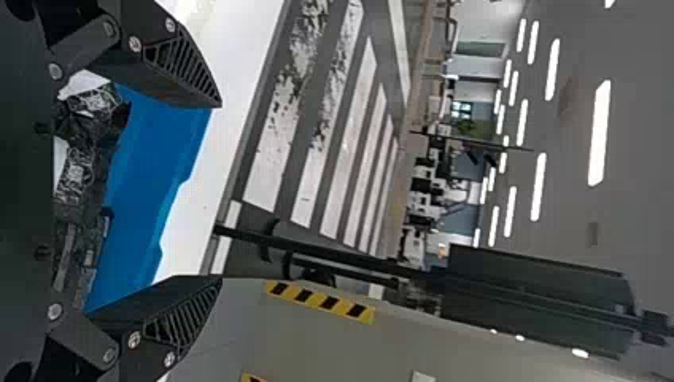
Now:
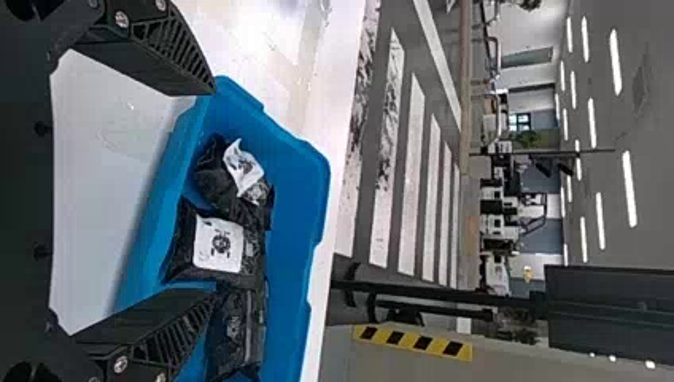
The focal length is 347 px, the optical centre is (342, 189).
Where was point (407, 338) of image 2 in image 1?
[316, 297]
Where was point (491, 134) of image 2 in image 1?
[434, 116]
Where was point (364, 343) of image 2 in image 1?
[274, 297]
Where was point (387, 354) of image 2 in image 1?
[294, 310]
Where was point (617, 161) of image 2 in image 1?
[534, 161]
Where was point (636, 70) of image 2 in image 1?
[566, 81]
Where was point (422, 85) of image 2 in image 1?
[376, 52]
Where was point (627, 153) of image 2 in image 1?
[543, 155]
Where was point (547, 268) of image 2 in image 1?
[453, 246]
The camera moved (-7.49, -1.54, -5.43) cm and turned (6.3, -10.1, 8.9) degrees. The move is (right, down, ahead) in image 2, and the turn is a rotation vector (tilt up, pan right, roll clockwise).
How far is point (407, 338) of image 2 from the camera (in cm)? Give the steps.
In image 1: (316, 297)
Lens distortion: small
With the camera's turn undone = (316, 297) rotated by (-6.3, 10.1, -8.9) degrees = (398, 339)
Parallax in x = 398 - 407 = -9 px, too small to triangulate
Estimated depth ≈ 225.9 cm
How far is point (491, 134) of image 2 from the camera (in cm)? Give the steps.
In image 1: (434, 116)
Lens distortion: small
With the camera's turn undone = (434, 116) rotated by (-6.3, 10.1, -8.9) degrees = (490, 133)
Parallax in x = 490 - 491 = -1 px, too small to triangulate
Estimated depth ≈ 904.9 cm
